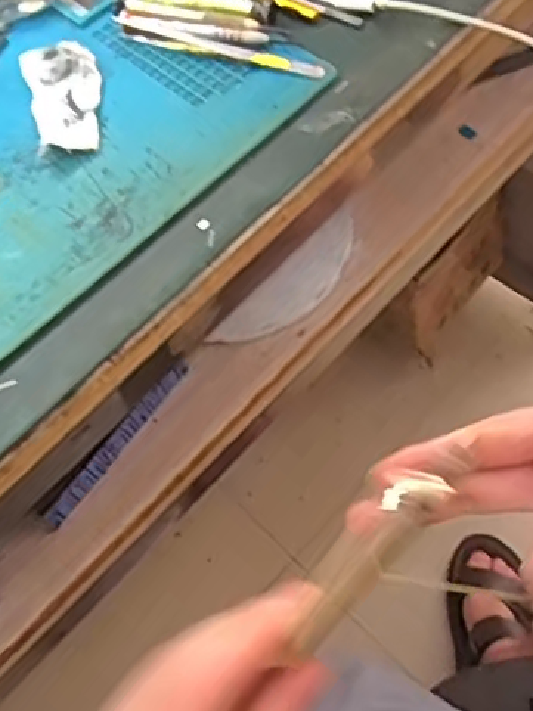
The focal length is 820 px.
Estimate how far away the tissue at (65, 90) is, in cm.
47.3
